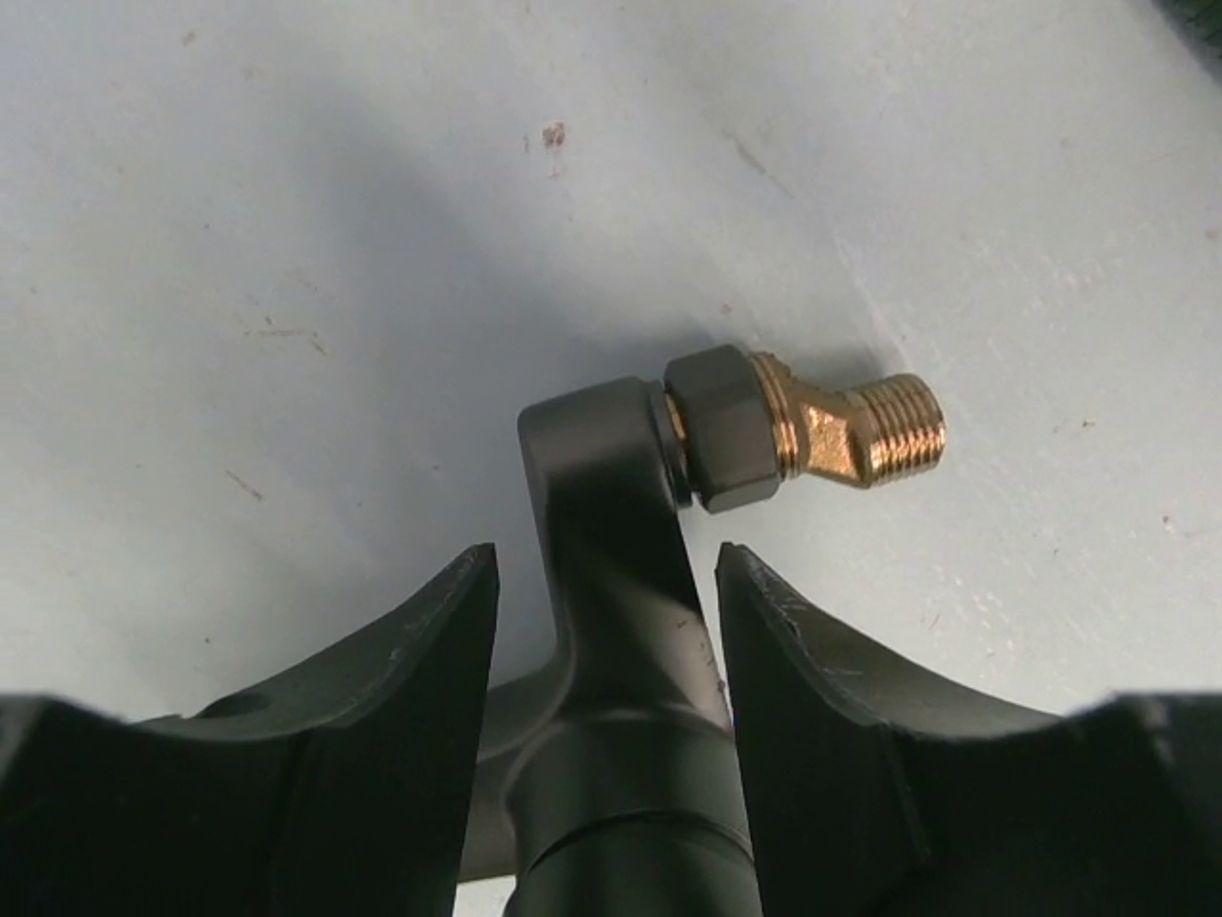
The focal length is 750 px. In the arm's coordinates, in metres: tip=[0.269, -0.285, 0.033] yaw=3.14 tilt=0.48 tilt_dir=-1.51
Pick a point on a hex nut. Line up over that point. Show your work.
Hex nut: at (715, 390)
Going straight down, the gripper lands at: (608, 553)
Offset right in the picture: about 0.020 m
Offset up in the picture: about 0.035 m
Picture right, in the arm's axes = (cos(yaw), sin(yaw)) = (cos(3.14), sin(3.14)) = (-1.000, 0.002)
Picture up, in the arm's axes = (-sin(yaw), cos(yaw)) = (-0.002, -1.000)
Move = offset right * picture right + offset up * picture up = 0.020 * (-1.000, 0.002) + 0.035 * (-0.002, -1.000) = (-0.020, -0.035) m
Target = tip + move = (0.269, -0.285) + (-0.020, -0.035) = (0.249, -0.320) m
Distance to move = sqrt((-0.020)^2 + (-0.035)^2) = 0.040 m
Already lined up (within 0.02 m)? 0.040 >= 0.02, so no
